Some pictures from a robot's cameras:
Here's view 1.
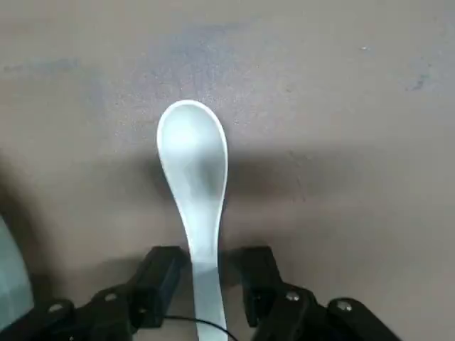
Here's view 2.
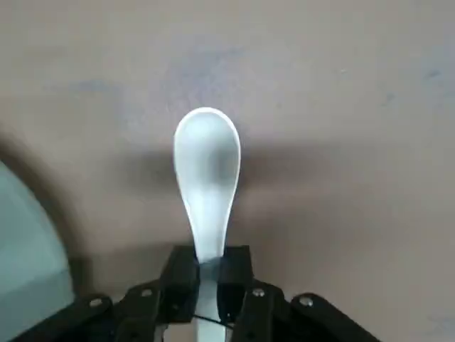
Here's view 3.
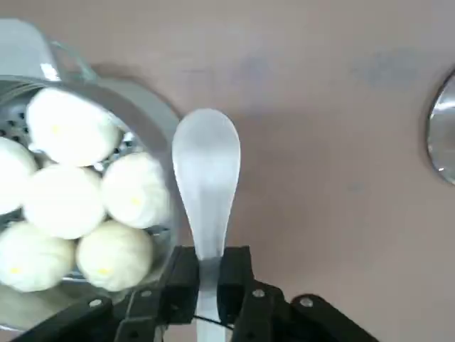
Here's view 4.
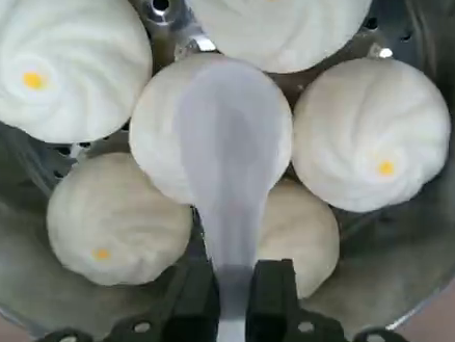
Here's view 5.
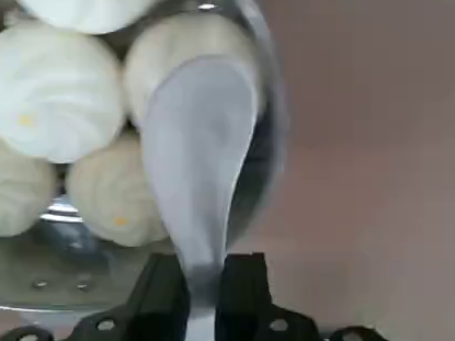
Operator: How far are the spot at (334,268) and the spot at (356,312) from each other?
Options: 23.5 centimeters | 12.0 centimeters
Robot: 12.0 centimeters
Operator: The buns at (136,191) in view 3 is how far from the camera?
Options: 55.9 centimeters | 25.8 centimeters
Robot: 25.8 centimeters
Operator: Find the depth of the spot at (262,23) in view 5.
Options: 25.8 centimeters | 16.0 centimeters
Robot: 16.0 centimeters
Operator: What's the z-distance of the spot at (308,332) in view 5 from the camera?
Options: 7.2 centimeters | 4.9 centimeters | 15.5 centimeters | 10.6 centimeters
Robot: 10.6 centimeters
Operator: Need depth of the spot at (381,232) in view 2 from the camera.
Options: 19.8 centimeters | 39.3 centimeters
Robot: 19.8 centimeters
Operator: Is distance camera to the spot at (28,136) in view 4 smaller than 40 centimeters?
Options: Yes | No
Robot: Yes
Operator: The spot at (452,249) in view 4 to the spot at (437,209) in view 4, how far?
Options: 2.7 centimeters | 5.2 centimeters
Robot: 2.7 centimeters
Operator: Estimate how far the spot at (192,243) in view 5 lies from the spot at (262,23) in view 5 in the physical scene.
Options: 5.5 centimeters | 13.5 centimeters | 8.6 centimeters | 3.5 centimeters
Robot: 8.6 centimeters
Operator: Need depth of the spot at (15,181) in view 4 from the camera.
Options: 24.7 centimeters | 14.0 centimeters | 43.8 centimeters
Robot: 24.7 centimeters
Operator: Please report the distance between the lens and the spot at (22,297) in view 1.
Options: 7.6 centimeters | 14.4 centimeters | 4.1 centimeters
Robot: 14.4 centimeters
